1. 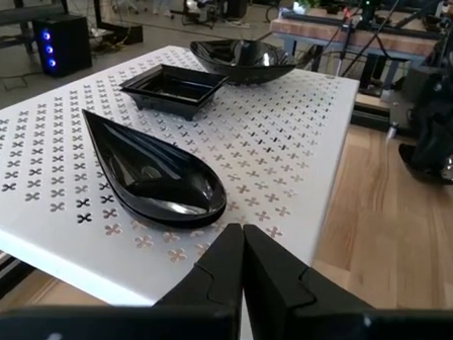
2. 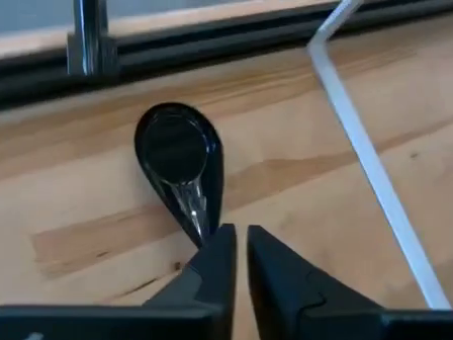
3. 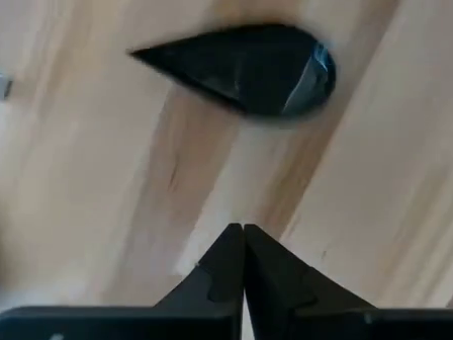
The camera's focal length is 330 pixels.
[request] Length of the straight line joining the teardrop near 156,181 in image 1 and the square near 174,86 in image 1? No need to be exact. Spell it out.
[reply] thirteen centimetres
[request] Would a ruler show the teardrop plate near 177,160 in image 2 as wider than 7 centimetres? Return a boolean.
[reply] false
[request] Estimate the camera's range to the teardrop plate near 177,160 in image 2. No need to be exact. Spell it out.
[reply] twenty centimetres
